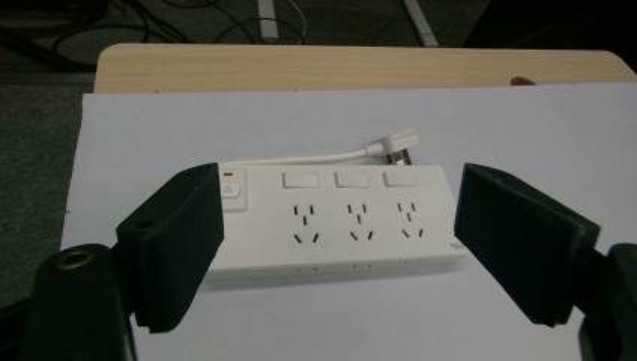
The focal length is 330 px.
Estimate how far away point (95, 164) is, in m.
0.268
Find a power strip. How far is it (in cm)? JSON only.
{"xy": [319, 218], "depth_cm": 25.4}
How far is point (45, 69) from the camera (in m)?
1.060
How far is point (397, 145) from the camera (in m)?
0.296
